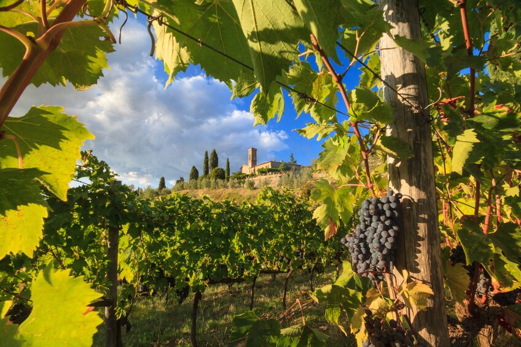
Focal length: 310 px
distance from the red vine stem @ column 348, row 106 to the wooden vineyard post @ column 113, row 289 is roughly 184 cm
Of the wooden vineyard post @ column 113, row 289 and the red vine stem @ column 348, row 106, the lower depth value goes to the red vine stem.
